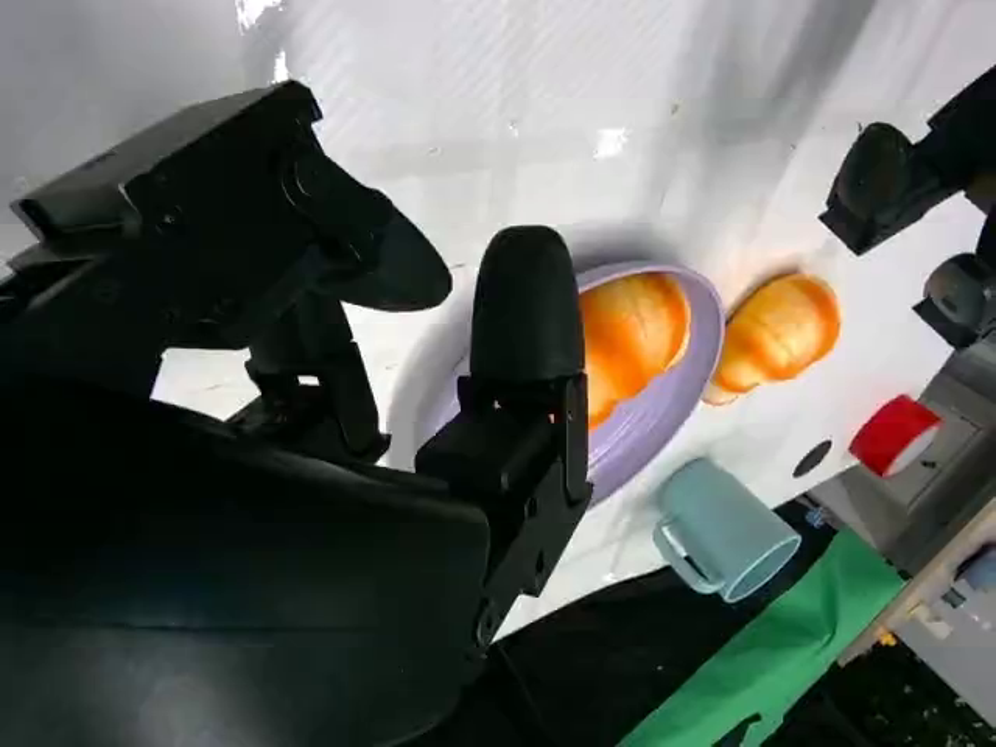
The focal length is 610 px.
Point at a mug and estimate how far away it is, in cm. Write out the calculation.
Position in the image: (738, 543)
Opposite edges: (666, 482), (766, 582)
Apparent size = √((766 - 666)² + (582 - 482)²) = 141 px
Physical size ≈ 11.7 cm
Distance = focal length × physical size / apparent size = 610 × 11.7 / 141 = 50.6 cm
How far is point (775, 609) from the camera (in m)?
1.023
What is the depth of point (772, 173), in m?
0.323
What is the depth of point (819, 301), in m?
0.375
